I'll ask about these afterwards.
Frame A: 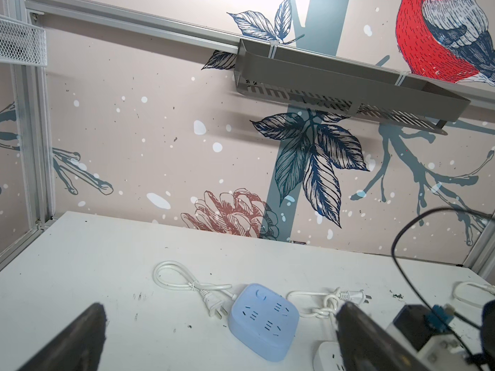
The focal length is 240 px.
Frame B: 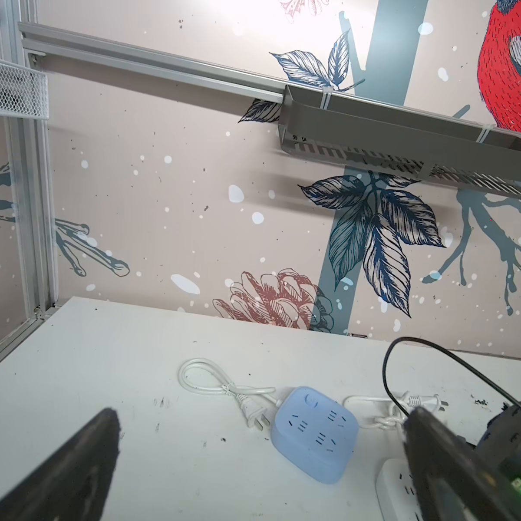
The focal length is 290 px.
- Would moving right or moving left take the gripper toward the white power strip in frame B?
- right
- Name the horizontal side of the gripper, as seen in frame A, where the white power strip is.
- right
